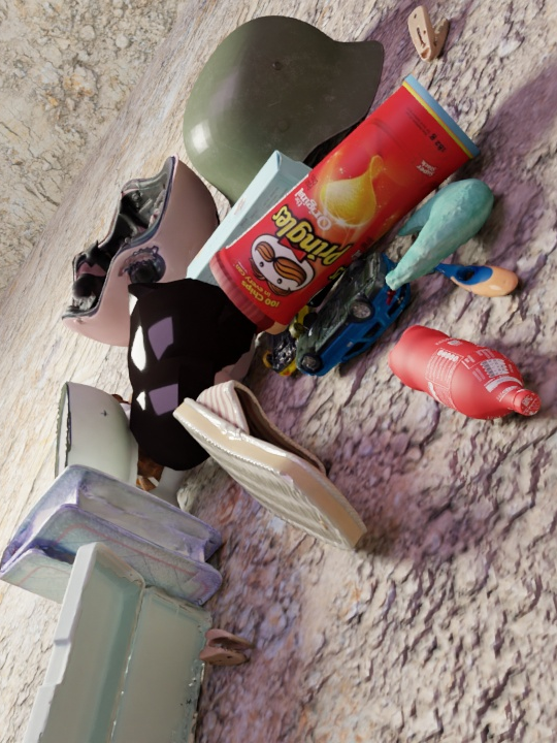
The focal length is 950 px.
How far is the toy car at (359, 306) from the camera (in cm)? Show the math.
Opposite edges: (396, 265), (297, 369)
True size across the line of sight: about 11.3 cm
Apparent size = sqrt((396 - 297)^2 + (369 - 265)^2) = 144 px
Distance = focal length * true size / apparent size = 950 * 11.3 / 144 = 74.5 cm
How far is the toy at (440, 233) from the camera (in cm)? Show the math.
Opposite edges: (386, 281), (491, 189)
True size across the line of sight: about 10.1 cm
Apparent size = sqrt((491 - 386)^2 + (281 - 189)^2) = 140 px
Distance = focal length * true size / apparent size = 950 * 10.1 / 140 = 68.5 cm
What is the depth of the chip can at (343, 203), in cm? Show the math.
Opposite edges: (234, 304), (445, 110)
True size across the line of sight: about 22.9 cm
Apparent size = sqrt((445 - 234)^2 + (304 - 110)^2) = 287 px
Distance = focal length * true size / apparent size = 950 * 22.9 / 287 = 75.8 cm
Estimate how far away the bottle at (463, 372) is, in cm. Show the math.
Opposite edges: (396, 342), (538, 411)
True size across the line of sight: about 9.5 cm
Apparent size = sqrt((538 - 396)^2 + (411 - 342)^2) = 158 px
Distance = focal length * true size / apparent size = 950 * 9.5 / 158 = 57.1 cm
